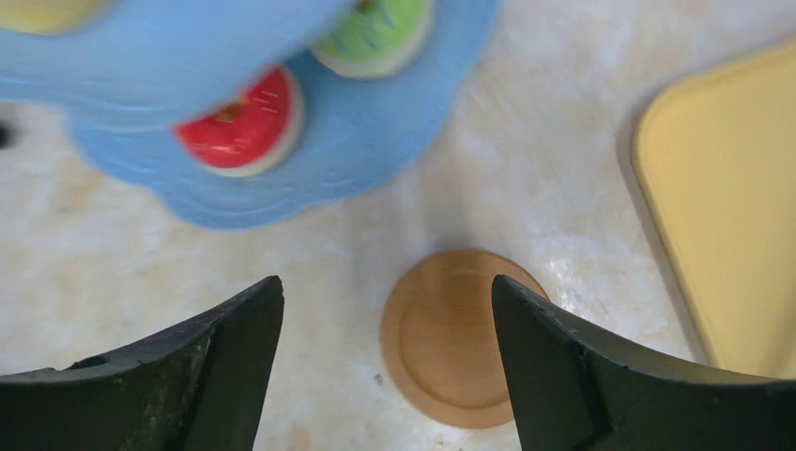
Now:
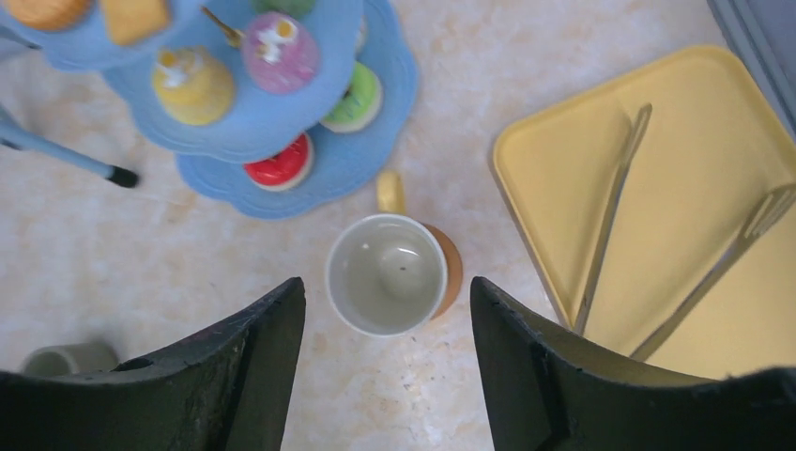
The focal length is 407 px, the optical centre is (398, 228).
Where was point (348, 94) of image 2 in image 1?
[370, 3]
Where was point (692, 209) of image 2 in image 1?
out of view
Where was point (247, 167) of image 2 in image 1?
[180, 131]
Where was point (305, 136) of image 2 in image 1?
[285, 77]
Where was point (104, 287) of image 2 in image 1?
out of view
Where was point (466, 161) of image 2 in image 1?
[578, 146]
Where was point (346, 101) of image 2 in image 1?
[367, 16]
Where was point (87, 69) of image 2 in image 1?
out of view
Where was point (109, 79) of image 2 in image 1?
out of view
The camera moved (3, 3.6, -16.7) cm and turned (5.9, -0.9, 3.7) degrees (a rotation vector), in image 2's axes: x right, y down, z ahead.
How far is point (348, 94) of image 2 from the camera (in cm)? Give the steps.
Same point in image 1: (370, 3)
Lens distortion: small
Without the rotation = (370, 3) rotated by (-5.9, 0.9, -3.7) degrees = (365, 57)
Parallax in y = 57 - 94 = -37 px
Pixels from centre = 57 - 228 = -171 px
Depth = (focal length × move down - pixels from centre × move ahead) / parallax = (407 × 3.6 - (-171) × (-16.7)) / (-37) = (1465.2 - 2855.7) / (-37) = -1390.5 / (-37) = 37.6 cm
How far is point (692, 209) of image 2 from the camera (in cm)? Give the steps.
Same point in image 1: out of view, so can't triangulate
Estimated depth ≈ 33.8 cm
